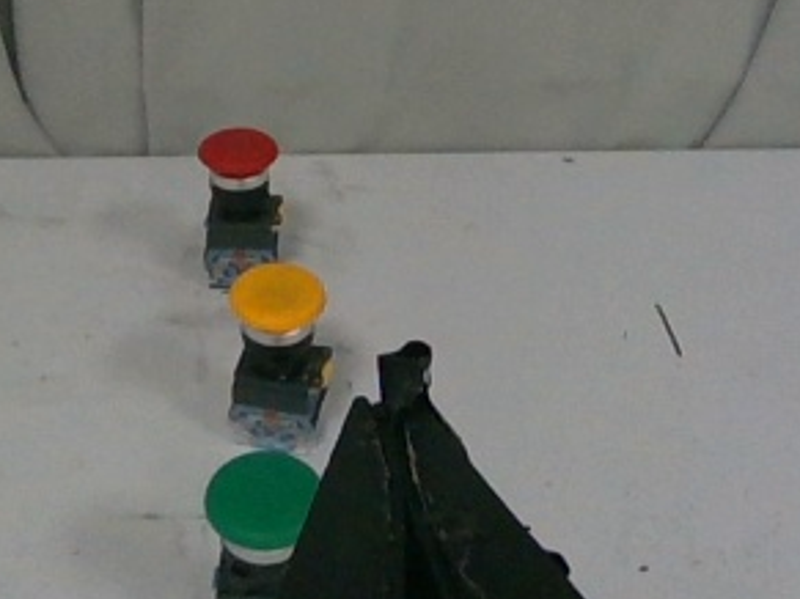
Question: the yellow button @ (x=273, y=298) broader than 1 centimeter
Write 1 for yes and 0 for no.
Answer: 1

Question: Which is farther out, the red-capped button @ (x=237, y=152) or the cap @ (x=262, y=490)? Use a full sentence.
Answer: In this photo, of the red-capped button @ (x=237, y=152) and the cap @ (x=262, y=490), the more distant one is the red-capped button.

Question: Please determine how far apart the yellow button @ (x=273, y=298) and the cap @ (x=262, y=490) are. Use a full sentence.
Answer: From the yellow button @ (x=273, y=298) to the cap @ (x=262, y=490) it is 9.8 centimeters.

